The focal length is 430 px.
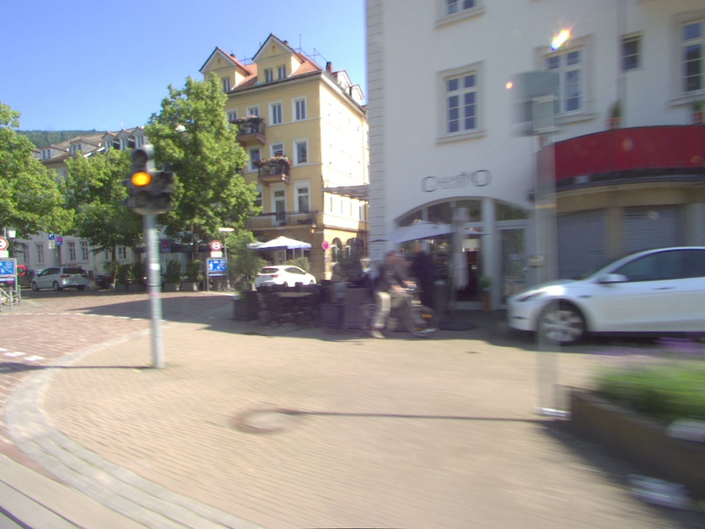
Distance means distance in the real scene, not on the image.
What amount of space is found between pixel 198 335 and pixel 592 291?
8125 millimetres

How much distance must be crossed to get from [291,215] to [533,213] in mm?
23186

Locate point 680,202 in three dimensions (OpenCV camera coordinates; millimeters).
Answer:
(6566, -1197, 8687)

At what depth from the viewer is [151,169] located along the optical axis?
654cm

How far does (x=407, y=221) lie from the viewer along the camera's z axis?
1511 centimetres

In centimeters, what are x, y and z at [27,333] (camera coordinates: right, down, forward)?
(-768, 157, 1018)

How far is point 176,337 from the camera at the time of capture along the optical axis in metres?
9.52

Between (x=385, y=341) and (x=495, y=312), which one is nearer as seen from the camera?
(x=385, y=341)

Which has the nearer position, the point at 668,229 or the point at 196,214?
the point at 668,229

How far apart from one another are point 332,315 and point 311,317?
7.72ft

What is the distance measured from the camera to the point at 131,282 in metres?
29.0

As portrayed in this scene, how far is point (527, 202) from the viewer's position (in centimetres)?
1187

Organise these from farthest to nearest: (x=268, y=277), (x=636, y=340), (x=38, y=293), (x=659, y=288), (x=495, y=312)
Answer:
(x=38, y=293) > (x=268, y=277) > (x=495, y=312) > (x=636, y=340) > (x=659, y=288)

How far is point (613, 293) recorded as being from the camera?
7227 millimetres

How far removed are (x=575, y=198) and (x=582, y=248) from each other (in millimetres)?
1091

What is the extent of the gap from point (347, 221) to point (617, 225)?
2785cm

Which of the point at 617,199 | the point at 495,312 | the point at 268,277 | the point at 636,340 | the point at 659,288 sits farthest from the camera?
the point at 268,277

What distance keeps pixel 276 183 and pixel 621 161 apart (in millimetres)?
27129

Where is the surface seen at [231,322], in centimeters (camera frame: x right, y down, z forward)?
(-332, 152, 1179)

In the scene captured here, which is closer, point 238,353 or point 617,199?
point 238,353

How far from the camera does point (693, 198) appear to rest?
8776 mm

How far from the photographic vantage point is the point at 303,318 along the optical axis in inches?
480

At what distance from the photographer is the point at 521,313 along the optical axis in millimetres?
7884
